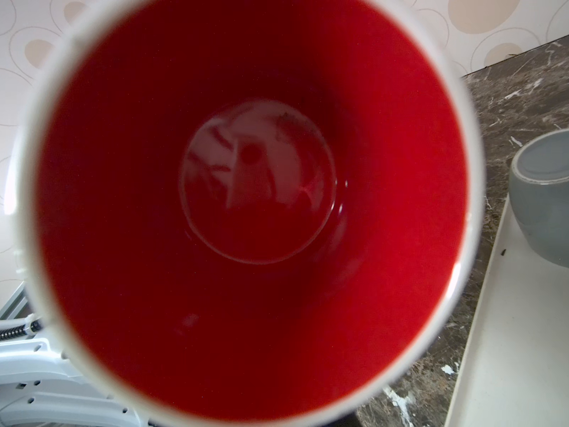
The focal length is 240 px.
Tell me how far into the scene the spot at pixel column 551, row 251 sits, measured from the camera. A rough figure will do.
The spot at pixel column 551, row 251 sits 22 cm from the camera.
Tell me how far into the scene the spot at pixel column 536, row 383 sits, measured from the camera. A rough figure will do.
The spot at pixel column 536, row 383 sits 19 cm from the camera.
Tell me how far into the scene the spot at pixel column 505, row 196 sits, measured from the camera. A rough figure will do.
The spot at pixel column 505, row 196 sits 29 cm from the camera.
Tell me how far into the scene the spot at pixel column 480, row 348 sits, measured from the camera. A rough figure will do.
The spot at pixel column 480, row 348 sits 23 cm from the camera.
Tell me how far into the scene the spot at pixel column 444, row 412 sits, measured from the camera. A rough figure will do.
The spot at pixel column 444, row 412 sits 23 cm from the camera.
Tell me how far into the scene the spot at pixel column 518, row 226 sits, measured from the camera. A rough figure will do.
The spot at pixel column 518, row 226 sits 26 cm from the camera.
